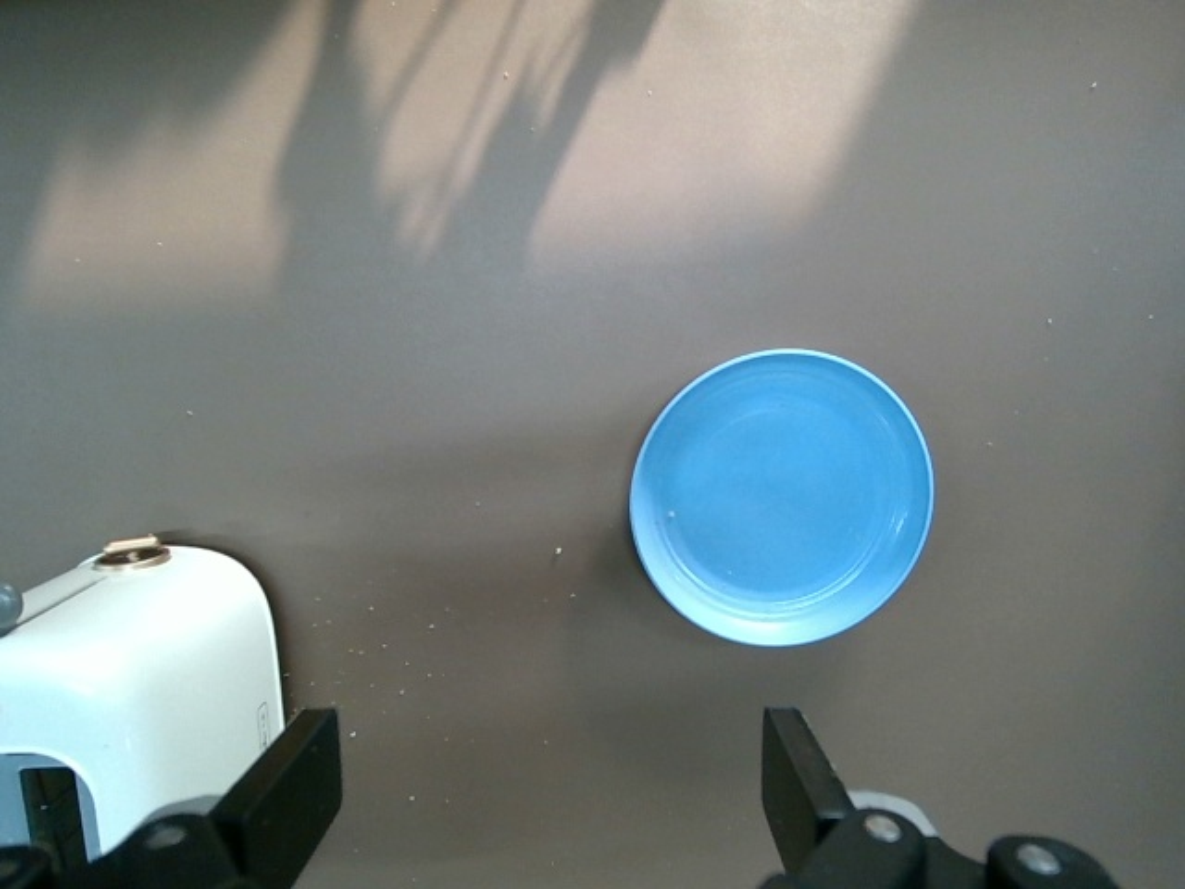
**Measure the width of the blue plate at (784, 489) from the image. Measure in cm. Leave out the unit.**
19.8

